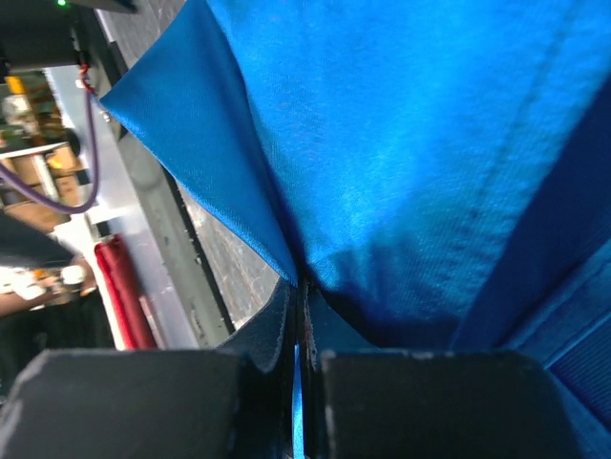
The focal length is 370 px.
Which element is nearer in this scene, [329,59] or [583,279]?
[583,279]

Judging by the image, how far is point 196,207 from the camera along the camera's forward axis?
248 millimetres

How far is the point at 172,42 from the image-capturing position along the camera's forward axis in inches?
4.74

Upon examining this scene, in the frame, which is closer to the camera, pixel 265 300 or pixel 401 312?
pixel 401 312

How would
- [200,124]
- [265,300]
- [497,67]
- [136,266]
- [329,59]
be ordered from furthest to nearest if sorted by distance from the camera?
[136,266] > [265,300] > [200,124] > [329,59] > [497,67]

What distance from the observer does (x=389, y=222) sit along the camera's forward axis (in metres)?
0.093

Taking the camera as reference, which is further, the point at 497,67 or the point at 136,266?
the point at 136,266

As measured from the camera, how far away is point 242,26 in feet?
0.352

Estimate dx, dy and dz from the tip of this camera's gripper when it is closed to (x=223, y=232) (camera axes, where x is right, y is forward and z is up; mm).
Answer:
(-45, 70, 19)

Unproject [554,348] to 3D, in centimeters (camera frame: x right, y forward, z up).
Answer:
(5.2, 7.6, -2.4)

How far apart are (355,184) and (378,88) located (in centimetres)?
2.5

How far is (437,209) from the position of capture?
0.081 m

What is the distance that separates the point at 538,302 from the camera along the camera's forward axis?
0.076 m

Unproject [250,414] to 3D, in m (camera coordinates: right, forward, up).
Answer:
(-0.006, 0.041, -0.020)

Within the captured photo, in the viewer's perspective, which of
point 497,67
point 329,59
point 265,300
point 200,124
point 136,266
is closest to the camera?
point 497,67

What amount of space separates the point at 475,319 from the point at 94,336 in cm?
109.5

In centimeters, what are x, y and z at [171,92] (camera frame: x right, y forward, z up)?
(-4.3, 12.0, 4.5)

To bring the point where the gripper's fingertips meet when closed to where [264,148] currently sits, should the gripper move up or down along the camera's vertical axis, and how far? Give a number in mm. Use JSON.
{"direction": "up", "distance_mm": 47}

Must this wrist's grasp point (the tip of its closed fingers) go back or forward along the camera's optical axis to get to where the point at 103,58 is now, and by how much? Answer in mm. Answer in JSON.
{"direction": "forward", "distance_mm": 144}

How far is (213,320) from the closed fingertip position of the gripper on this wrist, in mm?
179

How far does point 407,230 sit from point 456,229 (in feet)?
0.042

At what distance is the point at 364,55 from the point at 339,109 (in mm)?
15

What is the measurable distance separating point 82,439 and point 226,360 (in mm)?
13

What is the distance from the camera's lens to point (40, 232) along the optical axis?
118 millimetres

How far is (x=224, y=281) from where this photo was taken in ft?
0.824

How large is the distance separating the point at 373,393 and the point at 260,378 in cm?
1.5

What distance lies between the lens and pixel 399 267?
0.095 m
